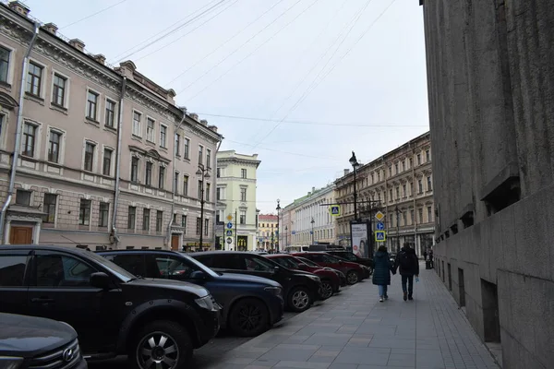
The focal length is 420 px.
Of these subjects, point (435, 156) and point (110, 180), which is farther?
point (110, 180)

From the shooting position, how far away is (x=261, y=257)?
37.9ft

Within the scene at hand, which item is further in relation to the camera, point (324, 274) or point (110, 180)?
point (110, 180)

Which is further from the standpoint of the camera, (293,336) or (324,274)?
(324,274)

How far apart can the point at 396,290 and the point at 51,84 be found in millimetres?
23309

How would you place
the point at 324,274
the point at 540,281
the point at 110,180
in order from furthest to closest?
the point at 110,180, the point at 324,274, the point at 540,281

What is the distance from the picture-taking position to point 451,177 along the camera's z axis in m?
14.2

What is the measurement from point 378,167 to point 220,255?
61851mm

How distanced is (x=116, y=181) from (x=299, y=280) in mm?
23121

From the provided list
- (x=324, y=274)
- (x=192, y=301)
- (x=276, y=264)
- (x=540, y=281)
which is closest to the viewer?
(x=540, y=281)

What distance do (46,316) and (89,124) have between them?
26.5m

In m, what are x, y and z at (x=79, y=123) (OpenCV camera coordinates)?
(-13.37, -4.16, 28.50)

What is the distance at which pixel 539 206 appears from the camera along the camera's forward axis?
3.41 m

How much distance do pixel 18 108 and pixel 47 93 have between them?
8.86ft

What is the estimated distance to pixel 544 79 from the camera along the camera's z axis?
3.69 meters

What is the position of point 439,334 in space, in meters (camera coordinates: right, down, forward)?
(3.26, 3.00, 8.41)

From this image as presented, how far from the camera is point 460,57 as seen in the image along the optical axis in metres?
10.4

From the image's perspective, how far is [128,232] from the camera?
106 feet

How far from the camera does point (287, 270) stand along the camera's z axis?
12.1 metres

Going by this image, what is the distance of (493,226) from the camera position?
18.7 feet

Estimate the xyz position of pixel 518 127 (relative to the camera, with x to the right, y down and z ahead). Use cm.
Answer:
(263, -62, 457)

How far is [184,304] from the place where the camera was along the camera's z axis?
19.8 ft

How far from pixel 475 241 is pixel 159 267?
5.92 m
